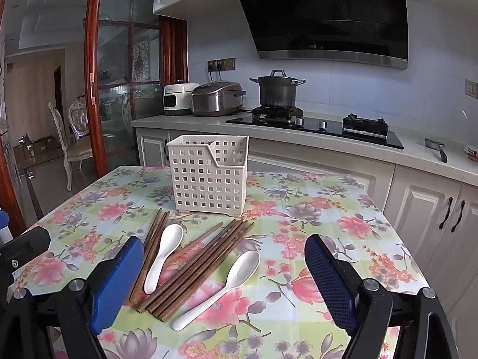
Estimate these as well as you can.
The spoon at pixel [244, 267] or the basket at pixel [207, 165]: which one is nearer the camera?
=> the spoon
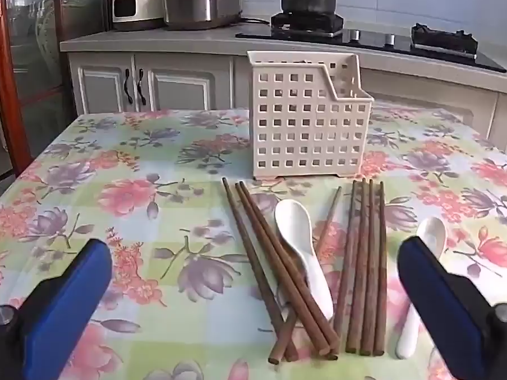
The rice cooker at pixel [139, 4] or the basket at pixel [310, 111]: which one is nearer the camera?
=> the basket
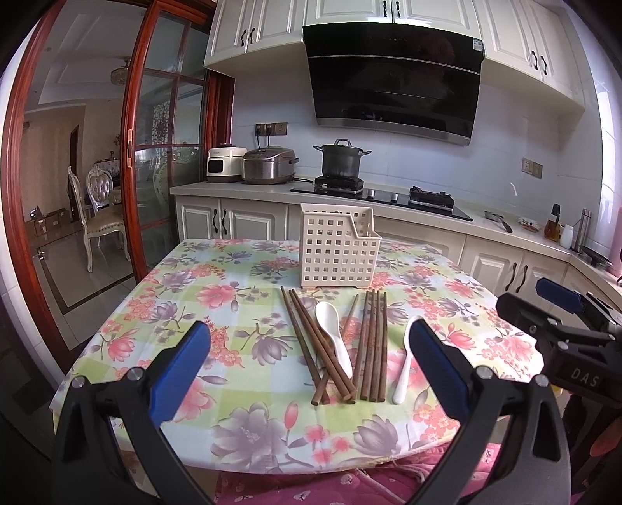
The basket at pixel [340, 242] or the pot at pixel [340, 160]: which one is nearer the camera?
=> the basket
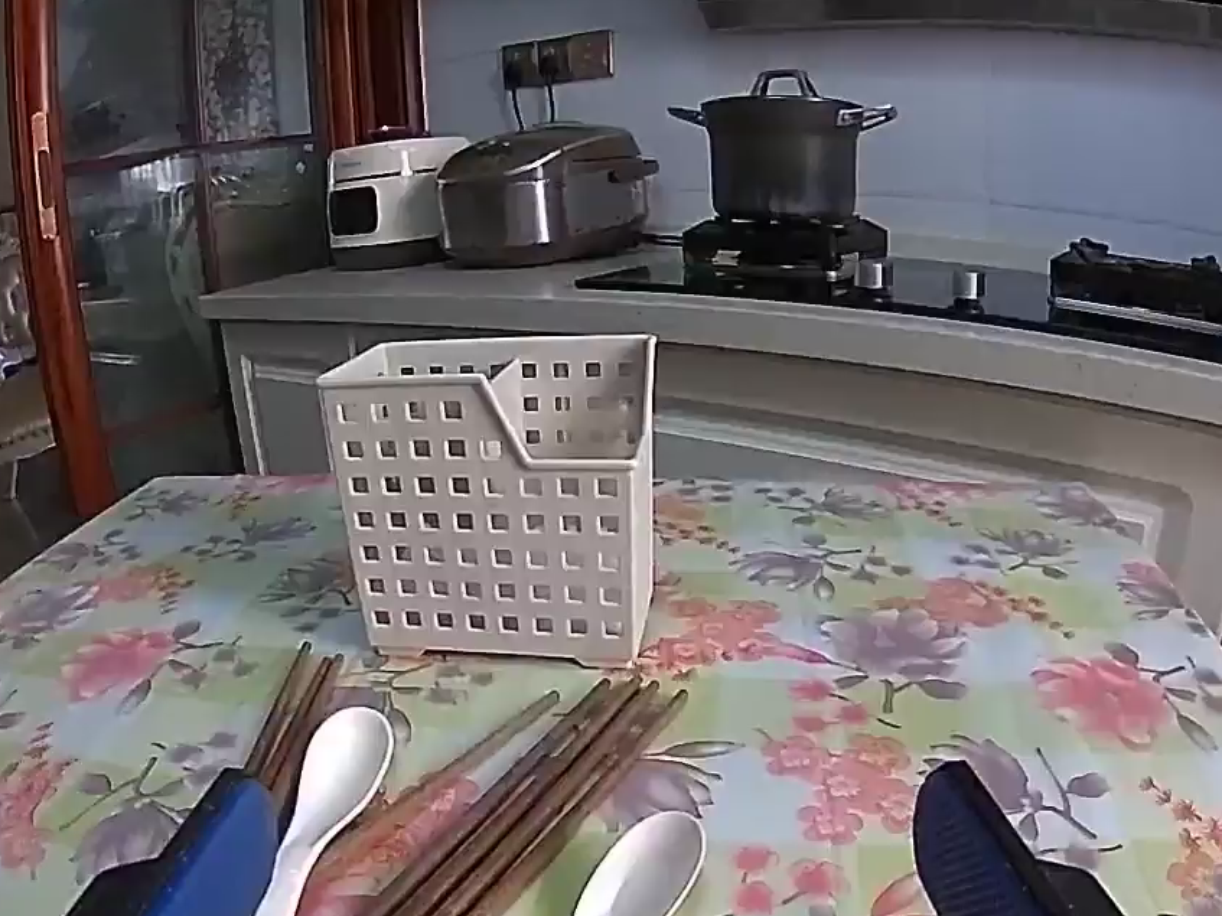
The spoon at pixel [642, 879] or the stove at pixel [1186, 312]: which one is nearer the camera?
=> the spoon
